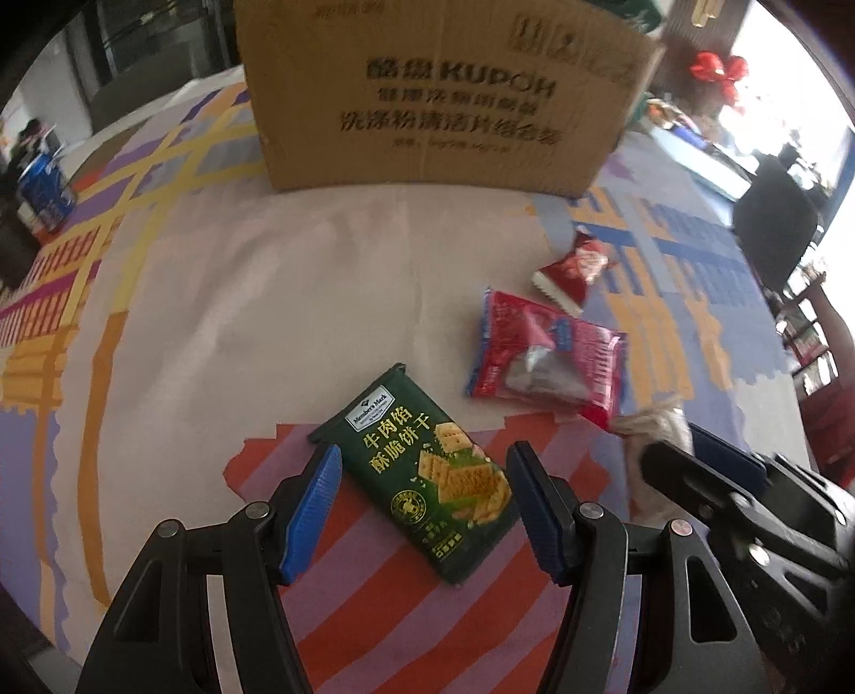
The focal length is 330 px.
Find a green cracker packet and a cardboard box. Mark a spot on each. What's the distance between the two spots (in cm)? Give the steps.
Green cracker packet: pixel (414, 461), depth ≈ 12.5 cm
Cardboard box: pixel (521, 95), depth ≈ 13.1 cm
Offset in the image plane ≈ 19.6 cm
Depth offset = 13.1 − 12.5 = 0.6 cm
Distance = √(offset in the image plane² + depth offset²) = √(19.6² + 0.6²) = 19.6 cm
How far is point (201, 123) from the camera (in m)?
0.25
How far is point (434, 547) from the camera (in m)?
0.11
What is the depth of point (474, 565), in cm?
11.7
